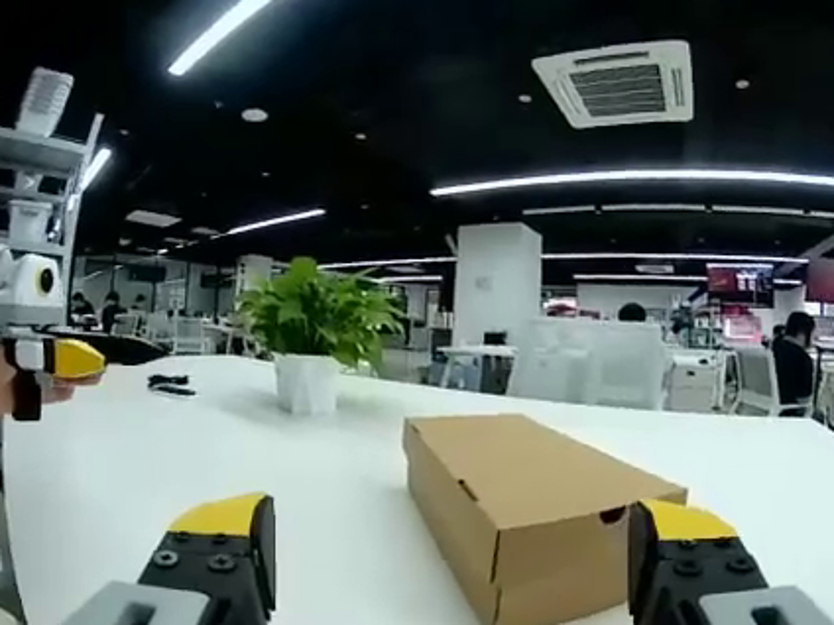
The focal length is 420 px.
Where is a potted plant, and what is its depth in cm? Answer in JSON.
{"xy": [309, 337], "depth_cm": 81.4}
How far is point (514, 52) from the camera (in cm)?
210.2
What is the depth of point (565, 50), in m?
1.958
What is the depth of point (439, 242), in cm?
539.4
